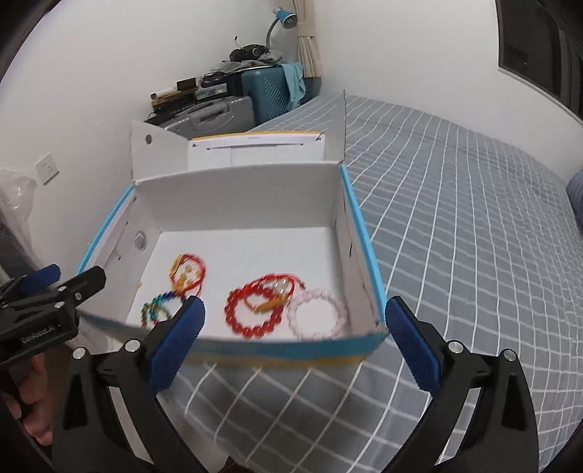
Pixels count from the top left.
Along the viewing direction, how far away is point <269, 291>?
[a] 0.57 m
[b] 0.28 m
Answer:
[b]
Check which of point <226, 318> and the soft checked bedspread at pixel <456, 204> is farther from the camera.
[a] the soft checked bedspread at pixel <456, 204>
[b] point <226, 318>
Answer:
[a]
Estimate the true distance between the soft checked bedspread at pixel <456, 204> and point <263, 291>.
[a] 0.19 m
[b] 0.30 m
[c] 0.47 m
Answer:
[c]
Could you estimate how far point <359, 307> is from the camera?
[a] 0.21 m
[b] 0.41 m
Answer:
[a]
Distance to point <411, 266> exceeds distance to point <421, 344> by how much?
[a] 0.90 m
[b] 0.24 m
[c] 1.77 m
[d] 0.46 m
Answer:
[b]
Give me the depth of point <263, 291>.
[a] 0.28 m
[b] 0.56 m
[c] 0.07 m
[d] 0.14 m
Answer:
[a]
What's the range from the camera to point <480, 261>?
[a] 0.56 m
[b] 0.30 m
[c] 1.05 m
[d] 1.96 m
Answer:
[b]
